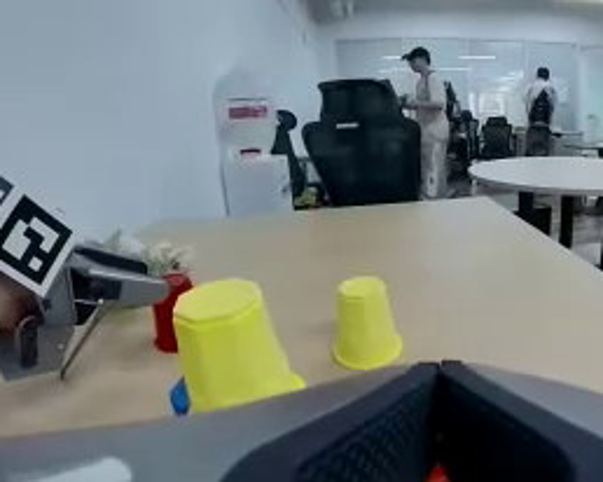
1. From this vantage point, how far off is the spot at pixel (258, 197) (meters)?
1.895 meters.
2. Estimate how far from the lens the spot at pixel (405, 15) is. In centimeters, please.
452.0 centimeters.
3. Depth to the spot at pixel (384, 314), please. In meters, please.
0.356 meters.
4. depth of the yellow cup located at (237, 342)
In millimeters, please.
189 millimeters.
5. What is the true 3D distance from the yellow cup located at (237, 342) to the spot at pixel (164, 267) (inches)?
19.1 inches.
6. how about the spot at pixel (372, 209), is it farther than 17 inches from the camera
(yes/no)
Yes.
